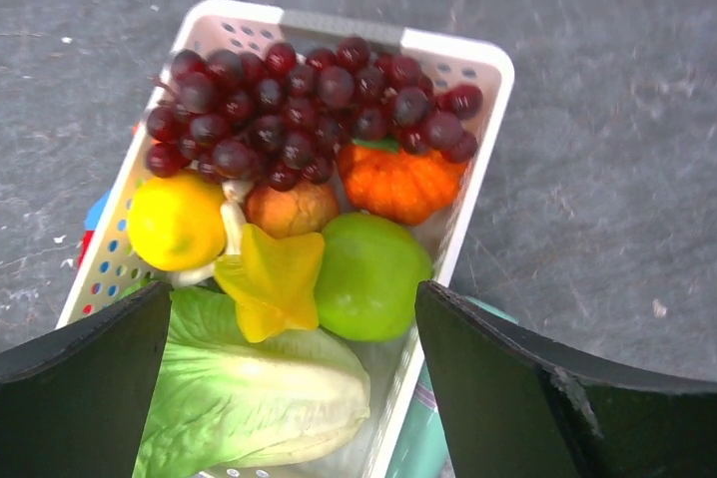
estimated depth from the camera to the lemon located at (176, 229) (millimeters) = 243
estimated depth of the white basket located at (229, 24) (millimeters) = 292
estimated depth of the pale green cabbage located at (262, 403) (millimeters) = 225
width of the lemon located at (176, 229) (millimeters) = 58
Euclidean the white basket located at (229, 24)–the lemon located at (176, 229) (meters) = 0.150
